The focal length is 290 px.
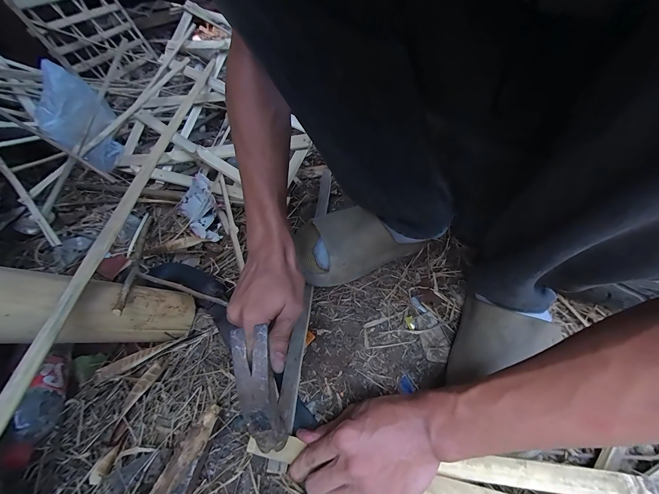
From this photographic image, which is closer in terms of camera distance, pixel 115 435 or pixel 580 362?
pixel 580 362

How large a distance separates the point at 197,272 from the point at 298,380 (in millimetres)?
278

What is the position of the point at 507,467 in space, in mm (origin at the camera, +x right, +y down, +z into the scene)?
(165, 205, 267)

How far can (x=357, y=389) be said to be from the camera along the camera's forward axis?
0.337m

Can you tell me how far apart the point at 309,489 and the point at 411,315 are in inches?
9.14

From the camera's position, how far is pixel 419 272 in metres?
0.453

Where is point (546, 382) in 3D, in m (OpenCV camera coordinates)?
(0.151, 0.095, 0.200)

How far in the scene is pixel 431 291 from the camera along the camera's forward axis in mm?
419

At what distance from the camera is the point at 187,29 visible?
77.1cm

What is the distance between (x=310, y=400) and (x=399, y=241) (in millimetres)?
246

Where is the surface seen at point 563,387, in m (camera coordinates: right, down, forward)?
(0.156, 0.094, 0.192)

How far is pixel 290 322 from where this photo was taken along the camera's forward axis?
0.292m

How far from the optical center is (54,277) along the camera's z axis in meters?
0.320

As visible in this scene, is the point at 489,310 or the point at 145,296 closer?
the point at 489,310

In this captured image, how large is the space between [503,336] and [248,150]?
35.0 centimetres

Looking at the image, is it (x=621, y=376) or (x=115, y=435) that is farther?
(x=115, y=435)

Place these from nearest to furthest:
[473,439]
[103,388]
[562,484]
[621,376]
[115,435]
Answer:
[621,376] < [473,439] < [562,484] < [115,435] < [103,388]

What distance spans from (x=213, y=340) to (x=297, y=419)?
0.542 feet

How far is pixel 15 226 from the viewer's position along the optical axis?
585 millimetres

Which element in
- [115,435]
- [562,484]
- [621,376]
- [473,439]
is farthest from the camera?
[115,435]

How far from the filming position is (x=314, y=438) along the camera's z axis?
0.284m

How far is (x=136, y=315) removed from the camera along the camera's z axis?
0.371 metres
